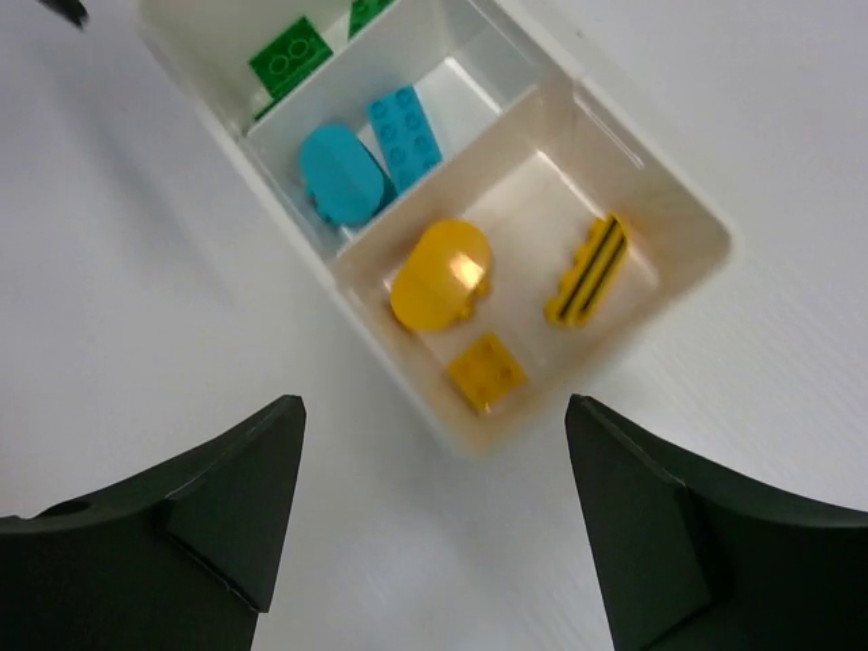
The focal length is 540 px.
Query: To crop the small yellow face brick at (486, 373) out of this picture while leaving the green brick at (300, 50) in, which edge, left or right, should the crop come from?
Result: right
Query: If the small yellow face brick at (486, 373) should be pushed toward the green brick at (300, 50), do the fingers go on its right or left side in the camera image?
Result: right
